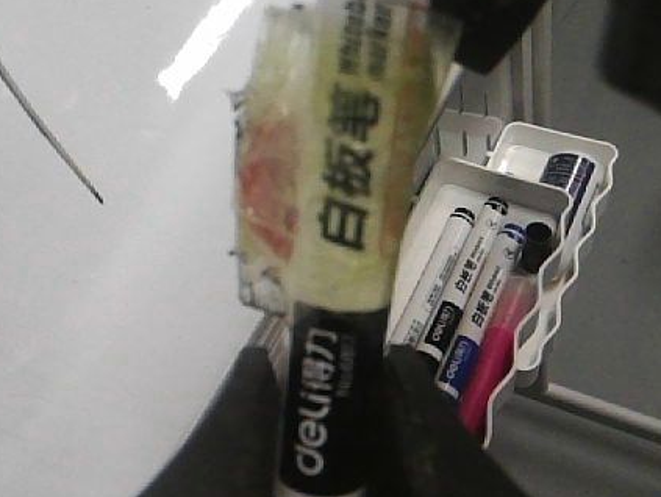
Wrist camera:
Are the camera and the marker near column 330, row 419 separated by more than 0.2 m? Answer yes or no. no
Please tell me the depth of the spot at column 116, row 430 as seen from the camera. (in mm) Around 221 mm.
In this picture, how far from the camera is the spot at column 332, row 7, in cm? Roughly 8.7 cm from the viewpoint.
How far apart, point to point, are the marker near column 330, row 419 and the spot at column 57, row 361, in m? I get 0.136 m.
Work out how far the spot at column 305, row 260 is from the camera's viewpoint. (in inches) 3.8 in.
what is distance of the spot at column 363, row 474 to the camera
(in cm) Around 10.4 cm.
